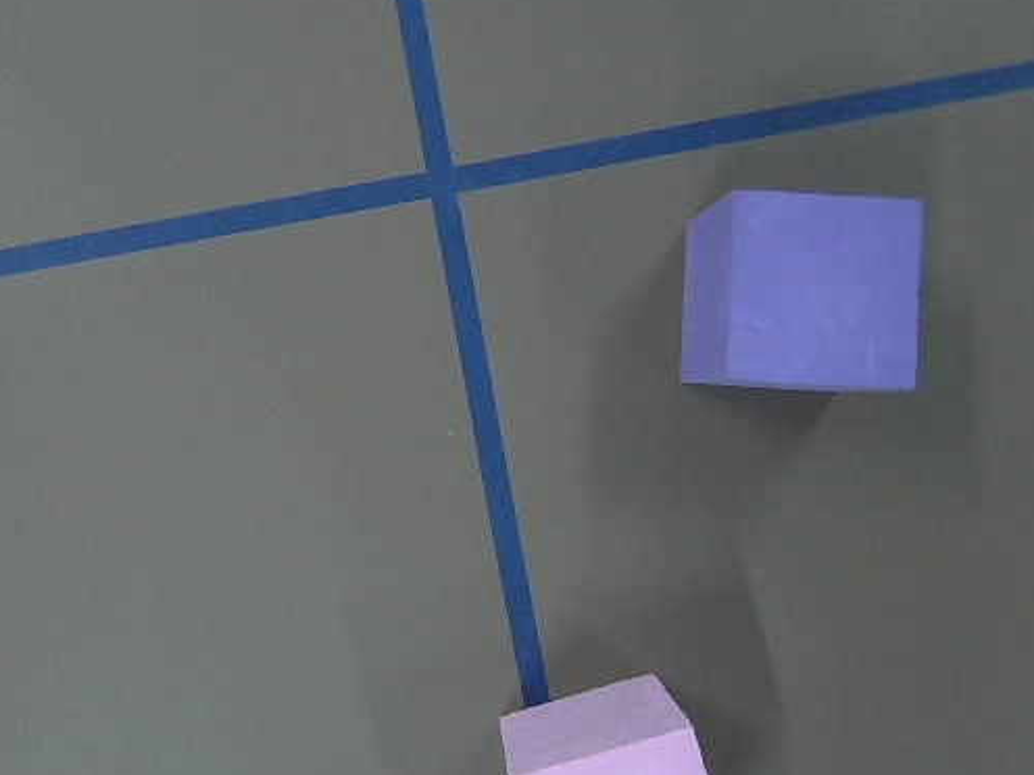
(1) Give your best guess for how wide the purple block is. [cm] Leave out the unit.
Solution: 7.8
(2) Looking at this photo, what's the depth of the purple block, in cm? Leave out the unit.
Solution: 29.9
